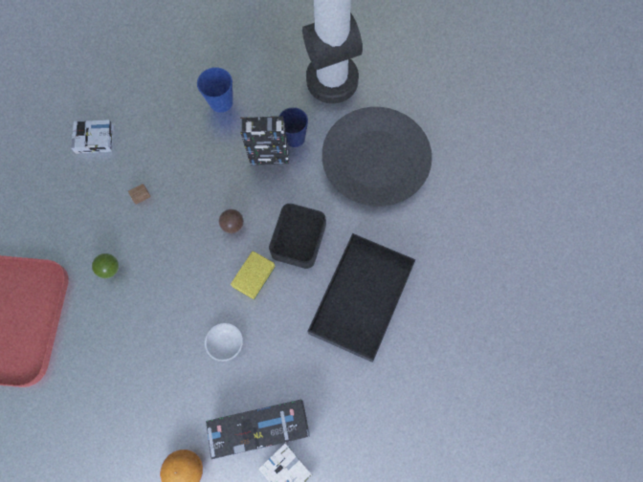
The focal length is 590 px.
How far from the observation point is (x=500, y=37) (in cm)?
153.8

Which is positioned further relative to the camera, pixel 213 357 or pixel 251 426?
pixel 213 357

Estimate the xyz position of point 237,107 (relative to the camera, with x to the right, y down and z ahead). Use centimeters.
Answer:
(-20.9, -33.4, 148.6)

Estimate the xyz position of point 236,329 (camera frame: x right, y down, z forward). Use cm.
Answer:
(-18.3, 19.1, 128.4)

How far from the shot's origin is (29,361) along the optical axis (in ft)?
4.247

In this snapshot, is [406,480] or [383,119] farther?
[383,119]

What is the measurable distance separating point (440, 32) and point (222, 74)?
0.582 m

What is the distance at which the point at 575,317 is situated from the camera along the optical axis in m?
1.303

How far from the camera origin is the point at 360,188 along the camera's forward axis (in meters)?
1.401

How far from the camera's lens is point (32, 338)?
1311mm

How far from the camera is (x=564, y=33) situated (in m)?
1.539

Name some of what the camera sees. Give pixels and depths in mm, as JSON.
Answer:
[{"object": "box", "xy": [265, 140], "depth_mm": 1316}, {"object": "block", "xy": [139, 193], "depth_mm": 1391}, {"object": "cup", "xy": [216, 87], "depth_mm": 1478}, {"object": "ball", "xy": [231, 221], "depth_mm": 1332}]

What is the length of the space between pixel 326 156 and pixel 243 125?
230mm

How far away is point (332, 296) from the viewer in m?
1.326

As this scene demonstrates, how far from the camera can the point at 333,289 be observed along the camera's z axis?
4.367 ft

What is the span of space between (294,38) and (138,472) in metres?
1.098

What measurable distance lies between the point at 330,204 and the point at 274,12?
56.7cm

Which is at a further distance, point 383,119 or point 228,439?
point 383,119
